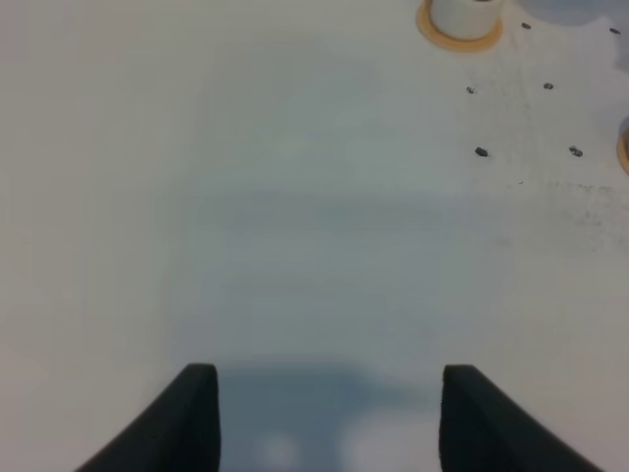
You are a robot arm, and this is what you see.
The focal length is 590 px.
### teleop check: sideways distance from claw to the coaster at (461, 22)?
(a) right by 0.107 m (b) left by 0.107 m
(a) right by 0.107 m

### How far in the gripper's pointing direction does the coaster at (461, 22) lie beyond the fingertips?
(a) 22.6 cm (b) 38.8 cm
(b) 38.8 cm

